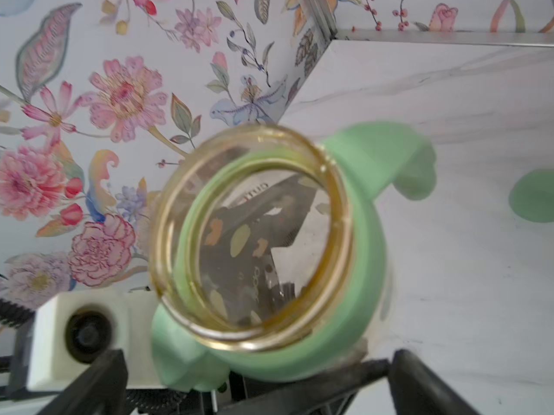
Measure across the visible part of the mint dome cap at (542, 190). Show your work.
Real span ≈ 6.3 cm
Opposite edges: (542, 168), (542, 222)
Span in pixels = 222 − 168 = 54 px
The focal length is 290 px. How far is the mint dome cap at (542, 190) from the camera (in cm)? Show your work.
Distance from the camera = focal length × real span / span in pixels = 290 × 6.3 / 54 = 33.8 cm
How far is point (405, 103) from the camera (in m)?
0.55
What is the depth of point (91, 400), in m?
0.08
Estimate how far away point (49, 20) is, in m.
0.44
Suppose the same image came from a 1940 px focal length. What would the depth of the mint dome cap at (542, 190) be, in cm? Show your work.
Distance from the camera = focal length × real span / span in pixels = 1940 × 6.3 / 54 = 226.3 cm
